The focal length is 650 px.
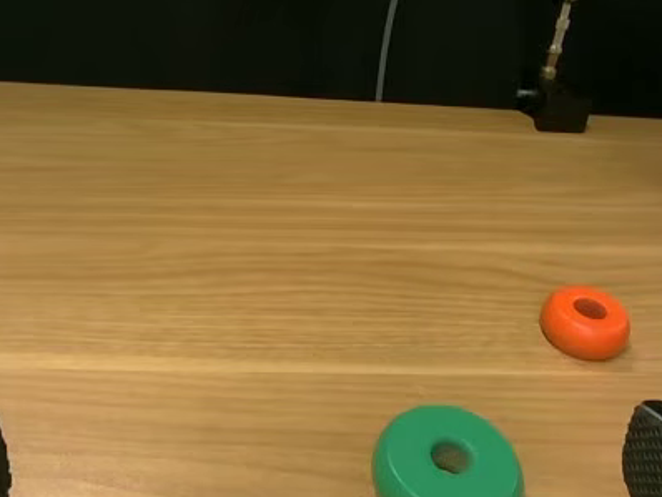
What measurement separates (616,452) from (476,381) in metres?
0.066

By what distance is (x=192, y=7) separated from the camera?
649 mm

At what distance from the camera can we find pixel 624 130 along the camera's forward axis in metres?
0.614

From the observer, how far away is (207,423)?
0.280 m

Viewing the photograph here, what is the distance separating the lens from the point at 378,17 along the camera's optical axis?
2.196 ft

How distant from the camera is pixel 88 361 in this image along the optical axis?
11.90 inches

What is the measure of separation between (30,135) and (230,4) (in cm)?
26.4

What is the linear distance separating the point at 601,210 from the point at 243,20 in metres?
0.400

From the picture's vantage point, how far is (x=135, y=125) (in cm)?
52.1

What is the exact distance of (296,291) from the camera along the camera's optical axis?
0.362 m

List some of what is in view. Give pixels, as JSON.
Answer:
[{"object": "small orange ring", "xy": [586, 338]}]

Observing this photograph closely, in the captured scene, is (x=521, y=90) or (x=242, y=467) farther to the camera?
(x=521, y=90)

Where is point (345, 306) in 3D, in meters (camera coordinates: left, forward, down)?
(-0.007, 0.356, 0.031)

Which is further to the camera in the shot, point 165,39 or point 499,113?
point 165,39

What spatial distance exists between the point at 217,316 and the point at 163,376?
4.8cm

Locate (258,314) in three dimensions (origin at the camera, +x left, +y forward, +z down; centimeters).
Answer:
(3.8, 34.2, 3.4)

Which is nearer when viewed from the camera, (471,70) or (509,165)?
(509,165)

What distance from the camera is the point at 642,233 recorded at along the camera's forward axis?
0.453 meters
